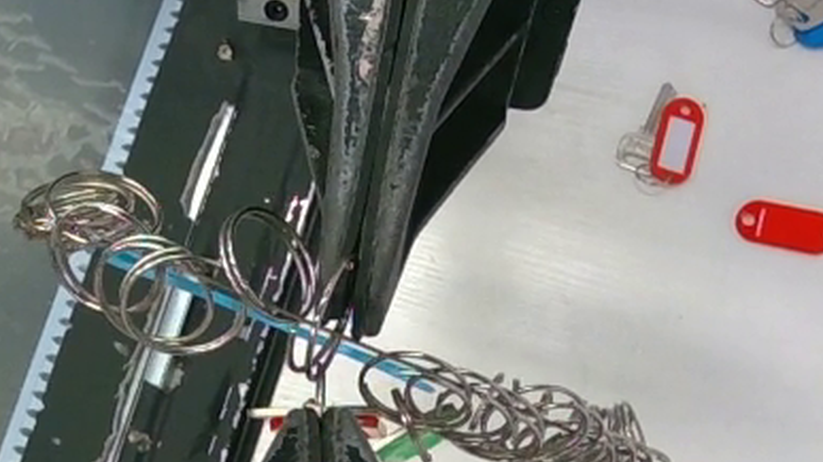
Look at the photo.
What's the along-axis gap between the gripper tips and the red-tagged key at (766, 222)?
0.228 m

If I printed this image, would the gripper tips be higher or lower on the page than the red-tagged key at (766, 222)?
lower

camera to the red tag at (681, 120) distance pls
0.440 m

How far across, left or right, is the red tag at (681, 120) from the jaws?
0.188 m to the right

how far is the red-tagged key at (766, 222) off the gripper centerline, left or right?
0.225 m to the right

